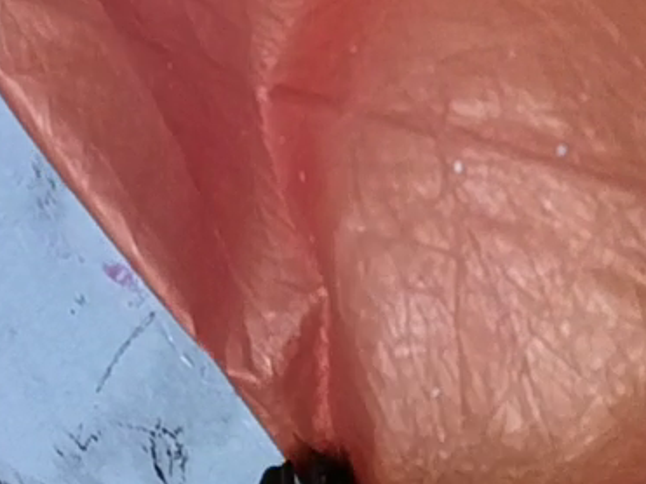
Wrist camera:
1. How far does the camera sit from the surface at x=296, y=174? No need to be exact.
10cm
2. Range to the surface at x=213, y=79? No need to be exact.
10cm
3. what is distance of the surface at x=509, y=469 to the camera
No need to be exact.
8cm
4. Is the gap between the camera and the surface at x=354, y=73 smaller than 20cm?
yes
